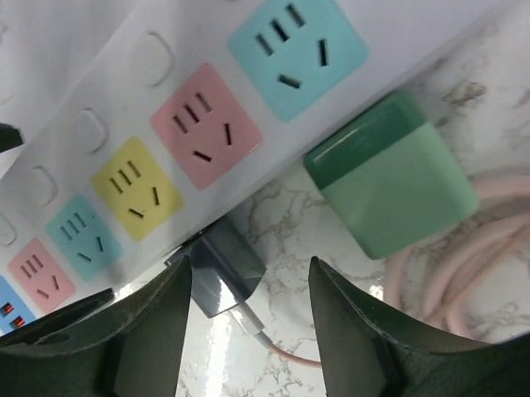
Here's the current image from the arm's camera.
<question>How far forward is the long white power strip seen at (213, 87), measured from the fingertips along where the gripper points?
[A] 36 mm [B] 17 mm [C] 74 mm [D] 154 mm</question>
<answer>A</answer>
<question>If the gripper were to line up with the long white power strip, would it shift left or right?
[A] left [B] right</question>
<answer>A</answer>
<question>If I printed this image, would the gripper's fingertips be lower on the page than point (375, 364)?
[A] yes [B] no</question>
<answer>B</answer>
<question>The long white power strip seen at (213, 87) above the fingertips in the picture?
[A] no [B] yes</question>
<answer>B</answer>
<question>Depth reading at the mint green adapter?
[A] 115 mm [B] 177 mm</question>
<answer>A</answer>
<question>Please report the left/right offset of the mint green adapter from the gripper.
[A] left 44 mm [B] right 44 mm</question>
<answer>B</answer>
